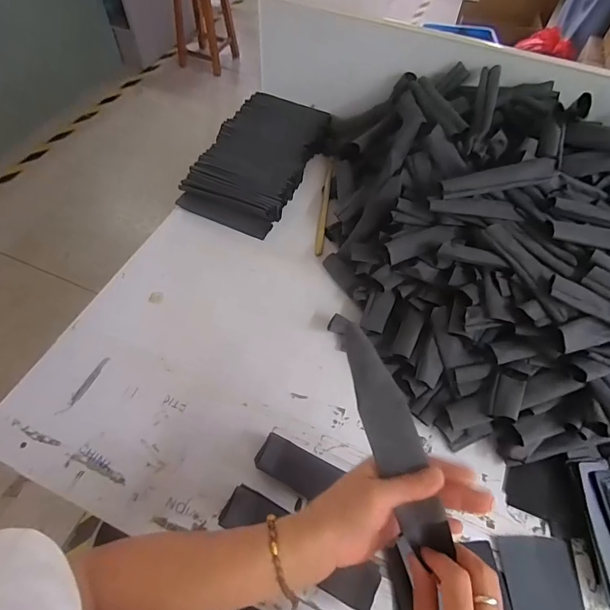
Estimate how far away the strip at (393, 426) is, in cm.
35.8
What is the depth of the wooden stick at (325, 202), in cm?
80.1
